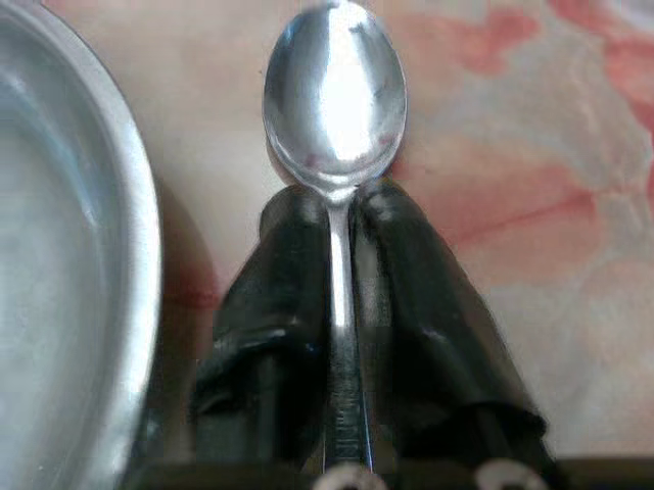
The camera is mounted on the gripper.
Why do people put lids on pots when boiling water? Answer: A lid traps heat, so the water boils faster.
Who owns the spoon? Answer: Can't tell from the photo
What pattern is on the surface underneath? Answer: Reddish blotches on pale beige
Say the depth of point column 235, row 146. Use inches. A rough figure will do. Digits only. Answer: 4
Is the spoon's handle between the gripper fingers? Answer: Yes, the handle lies between the two gripper fingers.
Looking at this photo, what's the depth of the steel spoon at column 336, row 97? Use inches. A rough figure will do. Digits only. Answer: 4
